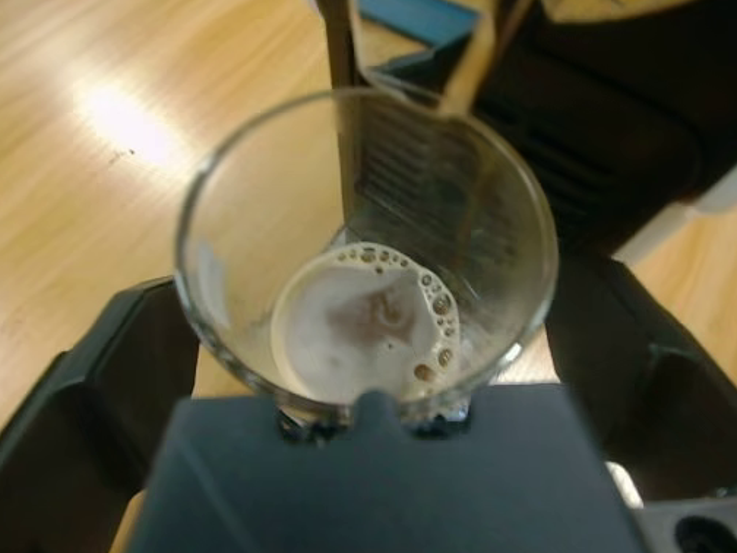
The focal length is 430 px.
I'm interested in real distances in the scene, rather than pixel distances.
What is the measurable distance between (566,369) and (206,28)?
0.28m

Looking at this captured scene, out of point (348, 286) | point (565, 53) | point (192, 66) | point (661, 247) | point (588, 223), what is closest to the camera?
point (565, 53)

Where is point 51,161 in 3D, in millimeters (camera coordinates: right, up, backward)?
(-160, 58, -221)

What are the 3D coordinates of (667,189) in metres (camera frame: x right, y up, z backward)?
(0.056, 0.016, -0.082)

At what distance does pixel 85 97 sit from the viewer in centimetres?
24.0

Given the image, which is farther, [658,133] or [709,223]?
[709,223]

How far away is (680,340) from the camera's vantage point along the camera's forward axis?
0.07 meters

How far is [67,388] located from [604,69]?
10.1cm

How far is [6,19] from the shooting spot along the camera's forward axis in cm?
26.6

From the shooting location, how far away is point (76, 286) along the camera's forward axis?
0.19 meters

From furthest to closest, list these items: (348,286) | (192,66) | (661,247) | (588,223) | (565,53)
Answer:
(192,66)
(661,247)
(348,286)
(588,223)
(565,53)

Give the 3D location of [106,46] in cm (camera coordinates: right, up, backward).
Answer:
(-15.3, 13.4, -25.8)

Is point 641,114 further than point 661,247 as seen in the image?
No

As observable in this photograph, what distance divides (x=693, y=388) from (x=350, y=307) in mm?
77

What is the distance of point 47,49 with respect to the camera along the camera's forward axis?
0.26m

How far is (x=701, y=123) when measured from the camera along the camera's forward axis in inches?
2.76

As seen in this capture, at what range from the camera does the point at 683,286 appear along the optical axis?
0.20 m

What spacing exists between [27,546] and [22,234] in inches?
7.54

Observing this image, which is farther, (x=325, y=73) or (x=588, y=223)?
(x=325, y=73)

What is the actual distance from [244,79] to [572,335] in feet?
0.75

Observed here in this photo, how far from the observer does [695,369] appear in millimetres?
69

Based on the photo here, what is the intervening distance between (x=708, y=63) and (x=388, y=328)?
0.266 ft

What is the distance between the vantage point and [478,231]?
107mm
